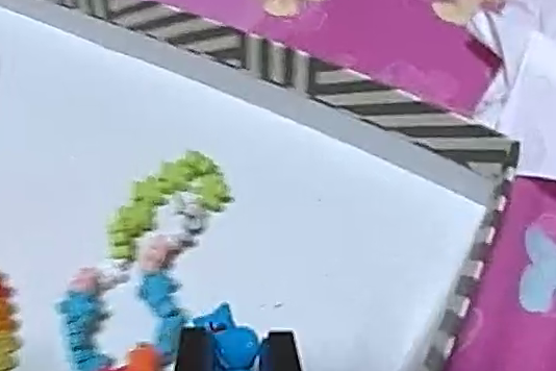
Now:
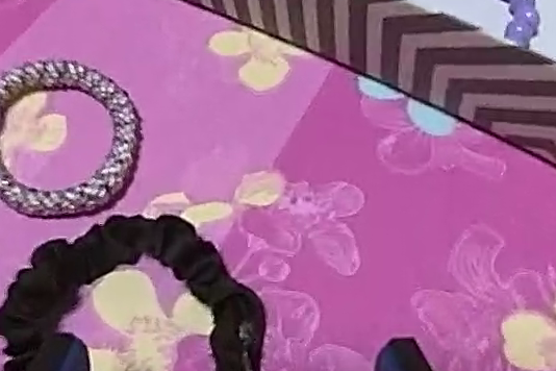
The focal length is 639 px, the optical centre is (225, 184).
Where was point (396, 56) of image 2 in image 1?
out of view
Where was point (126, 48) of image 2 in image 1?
out of view
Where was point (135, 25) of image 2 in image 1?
out of view
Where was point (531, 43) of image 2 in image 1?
out of view
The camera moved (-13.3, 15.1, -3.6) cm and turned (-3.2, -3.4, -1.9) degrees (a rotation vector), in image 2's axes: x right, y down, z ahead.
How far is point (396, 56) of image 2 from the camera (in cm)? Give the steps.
In image 1: out of view, so can't triangulate
Depth by eye ≈ 17.9 cm
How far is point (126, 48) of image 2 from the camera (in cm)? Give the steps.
In image 1: out of view, so can't triangulate
Depth by eye ≈ 21.9 cm
